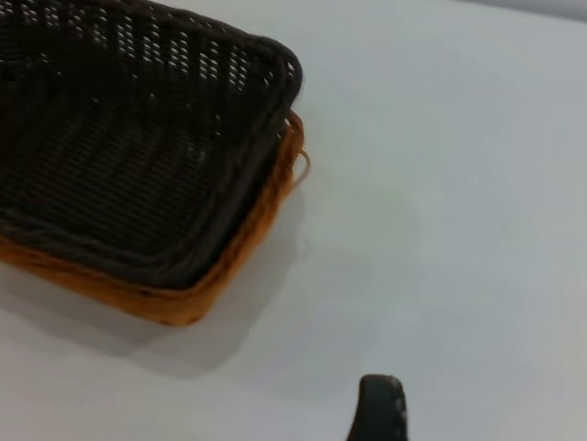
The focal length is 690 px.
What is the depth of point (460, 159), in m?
0.634
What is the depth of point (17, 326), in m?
0.512
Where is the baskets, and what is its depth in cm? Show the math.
Position in the image: (106, 182)
Opposite edges: (68, 288), (151, 2)
Apparent span = √((151 - 68)² + (288 - 2)²) = 298 px
Physical span ≈ 23.2 cm
Distance from the camera = focal length · physical span / apparent span = 690 · 23.2 / 298 = 53.7 cm
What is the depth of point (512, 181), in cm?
62.4
